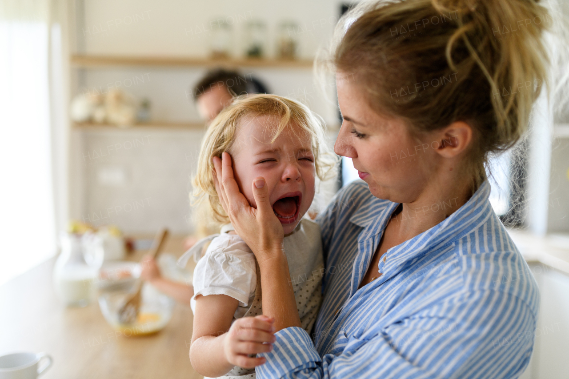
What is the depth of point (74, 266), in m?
1.86
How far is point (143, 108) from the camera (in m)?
3.11
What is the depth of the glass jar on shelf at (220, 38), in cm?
311.3
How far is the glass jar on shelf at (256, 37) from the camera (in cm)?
317.2
